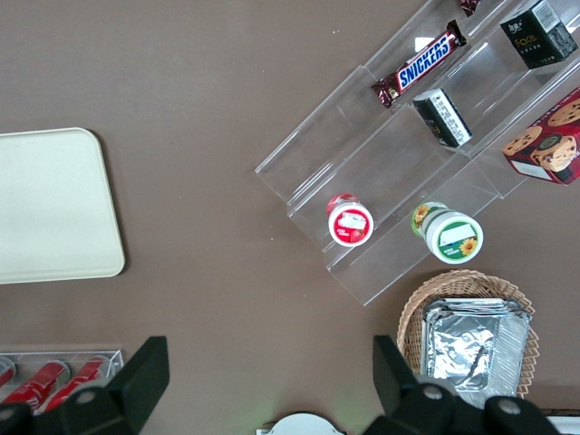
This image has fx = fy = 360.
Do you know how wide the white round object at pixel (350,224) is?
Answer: Roughly 4.9cm
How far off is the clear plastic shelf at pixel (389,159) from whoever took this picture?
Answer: Roughly 57.2cm
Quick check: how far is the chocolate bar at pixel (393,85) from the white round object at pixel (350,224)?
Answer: Roughly 21.0cm
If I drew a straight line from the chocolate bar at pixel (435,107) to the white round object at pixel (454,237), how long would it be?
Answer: Roughly 15.3cm
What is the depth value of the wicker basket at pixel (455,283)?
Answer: Roughly 60.6cm
